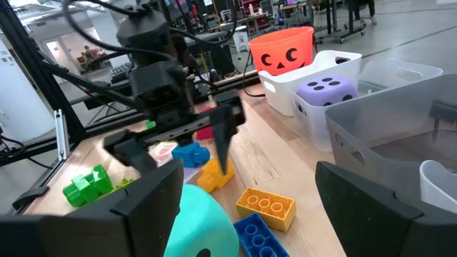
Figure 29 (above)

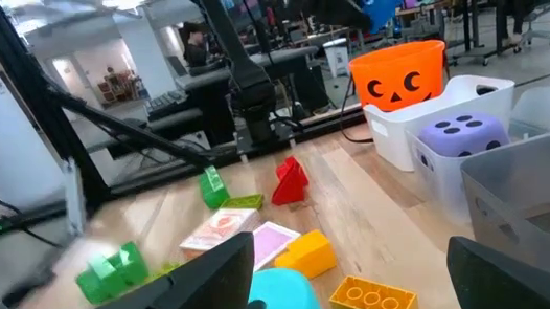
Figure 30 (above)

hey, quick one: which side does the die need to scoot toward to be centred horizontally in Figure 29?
Left

